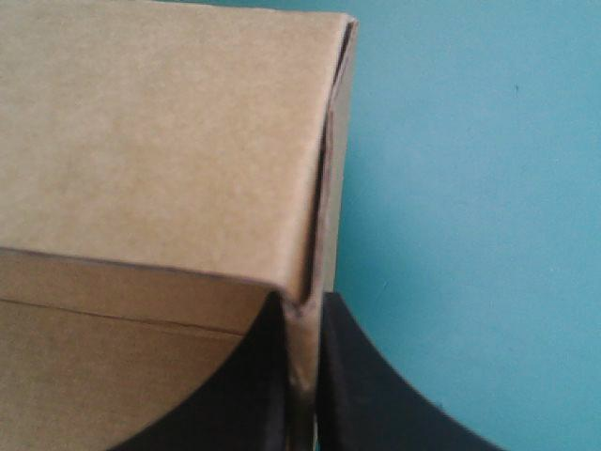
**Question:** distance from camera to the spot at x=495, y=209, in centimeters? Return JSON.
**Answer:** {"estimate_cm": 24.0}

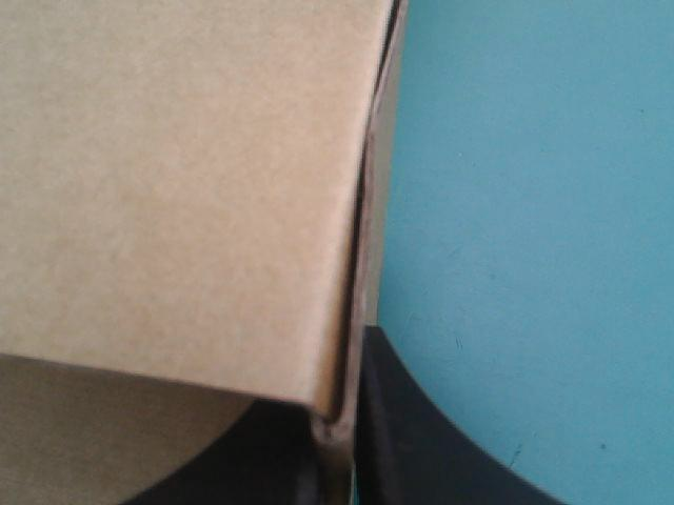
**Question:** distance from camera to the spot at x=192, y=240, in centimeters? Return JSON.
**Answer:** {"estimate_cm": 7.5}

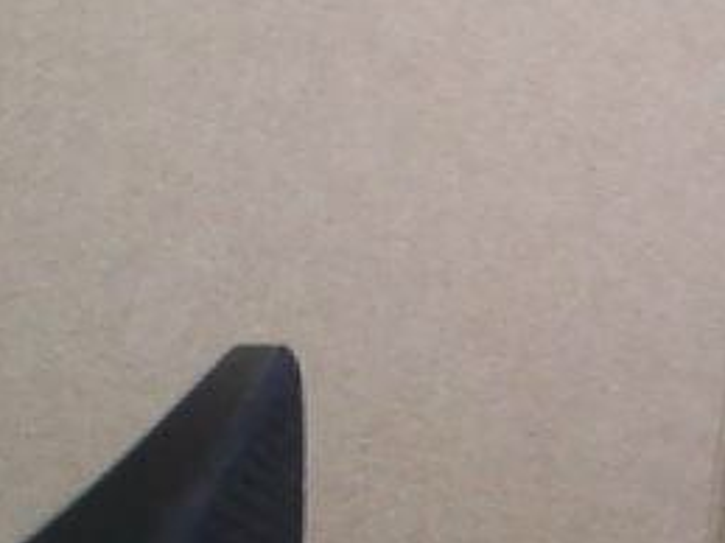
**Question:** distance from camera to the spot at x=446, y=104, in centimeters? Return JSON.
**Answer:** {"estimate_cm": 27.2}

